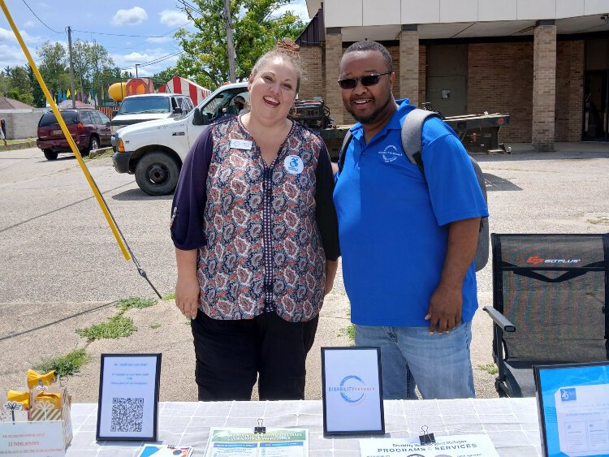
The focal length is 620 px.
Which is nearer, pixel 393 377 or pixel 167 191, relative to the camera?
pixel 393 377

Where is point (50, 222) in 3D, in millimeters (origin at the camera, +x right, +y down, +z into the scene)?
(-3997, -102, 9727)

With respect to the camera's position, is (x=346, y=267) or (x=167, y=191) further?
(x=167, y=191)

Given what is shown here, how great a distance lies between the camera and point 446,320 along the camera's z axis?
2184 millimetres

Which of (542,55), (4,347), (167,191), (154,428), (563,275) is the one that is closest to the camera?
(154,428)

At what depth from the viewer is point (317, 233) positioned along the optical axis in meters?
2.53

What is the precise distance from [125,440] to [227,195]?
942 mm

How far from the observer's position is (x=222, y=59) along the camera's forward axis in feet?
93.4

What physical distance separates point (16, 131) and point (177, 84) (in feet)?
89.6

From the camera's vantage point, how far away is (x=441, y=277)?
7.20ft

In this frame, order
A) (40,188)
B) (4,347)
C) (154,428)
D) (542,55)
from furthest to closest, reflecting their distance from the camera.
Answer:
(542,55), (40,188), (4,347), (154,428)

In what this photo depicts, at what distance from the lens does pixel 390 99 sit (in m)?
2.28

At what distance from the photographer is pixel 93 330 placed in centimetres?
480

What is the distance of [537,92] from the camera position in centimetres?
1825

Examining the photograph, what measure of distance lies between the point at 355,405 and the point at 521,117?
22.1 metres

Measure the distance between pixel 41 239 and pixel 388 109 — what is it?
7.36 meters

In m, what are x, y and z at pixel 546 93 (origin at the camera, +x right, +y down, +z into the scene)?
(7.12, -3.97, 18.20)

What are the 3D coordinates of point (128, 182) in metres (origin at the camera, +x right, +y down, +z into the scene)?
(-4.15, -1.09, 14.56)

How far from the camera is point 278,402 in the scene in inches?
80.1

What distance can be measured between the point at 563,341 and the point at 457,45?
19890 millimetres

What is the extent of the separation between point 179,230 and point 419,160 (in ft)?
3.12

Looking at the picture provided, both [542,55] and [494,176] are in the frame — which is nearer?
[494,176]

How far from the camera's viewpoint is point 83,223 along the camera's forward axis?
9.52 meters
